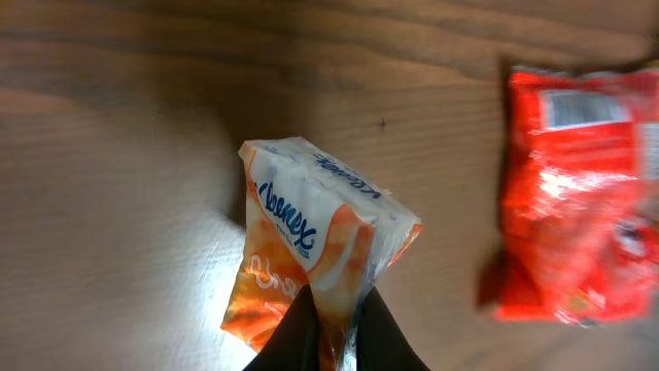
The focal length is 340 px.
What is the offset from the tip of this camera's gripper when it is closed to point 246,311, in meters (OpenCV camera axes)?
(-0.029, 0.011, 0.023)

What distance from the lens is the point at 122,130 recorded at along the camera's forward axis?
5.19 inches

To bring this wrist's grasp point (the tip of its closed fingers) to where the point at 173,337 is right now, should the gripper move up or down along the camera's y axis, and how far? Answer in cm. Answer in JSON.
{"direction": "down", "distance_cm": 3.9}

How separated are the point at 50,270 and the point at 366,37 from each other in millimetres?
167

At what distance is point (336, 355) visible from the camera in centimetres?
7.7

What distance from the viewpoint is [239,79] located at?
141mm

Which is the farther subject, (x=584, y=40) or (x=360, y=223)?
(x=584, y=40)

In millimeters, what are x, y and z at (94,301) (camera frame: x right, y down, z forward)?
(-104, 50, 144)

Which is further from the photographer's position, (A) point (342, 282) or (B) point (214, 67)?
(B) point (214, 67)

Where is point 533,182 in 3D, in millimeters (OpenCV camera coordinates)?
(106, -2, 175)

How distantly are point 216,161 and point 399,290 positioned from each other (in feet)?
0.41

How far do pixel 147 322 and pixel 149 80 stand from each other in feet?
0.35

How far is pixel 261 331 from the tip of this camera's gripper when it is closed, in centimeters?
3.6

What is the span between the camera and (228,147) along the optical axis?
14.6 centimetres

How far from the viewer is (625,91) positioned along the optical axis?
0.18 meters

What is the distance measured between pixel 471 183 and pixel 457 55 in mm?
70

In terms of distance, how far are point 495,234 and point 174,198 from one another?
7.15 inches

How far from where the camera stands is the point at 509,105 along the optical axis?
0.18 metres

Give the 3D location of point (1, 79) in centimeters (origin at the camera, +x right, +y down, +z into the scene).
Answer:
(-11.7, -3.7, 11.7)

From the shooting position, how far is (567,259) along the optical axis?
17.7cm

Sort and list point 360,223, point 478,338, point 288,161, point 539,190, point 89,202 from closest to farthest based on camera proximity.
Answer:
1. point 360,223
2. point 288,161
3. point 89,202
4. point 539,190
5. point 478,338

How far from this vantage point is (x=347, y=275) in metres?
0.07

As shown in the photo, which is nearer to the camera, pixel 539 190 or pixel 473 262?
pixel 539 190

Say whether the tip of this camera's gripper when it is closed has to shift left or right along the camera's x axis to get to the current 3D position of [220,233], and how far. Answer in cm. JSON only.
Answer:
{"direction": "left", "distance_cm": 5.0}

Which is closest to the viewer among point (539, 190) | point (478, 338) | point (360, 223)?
point (360, 223)

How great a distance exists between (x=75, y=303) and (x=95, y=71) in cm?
9.7

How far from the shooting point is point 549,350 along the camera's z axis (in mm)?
251
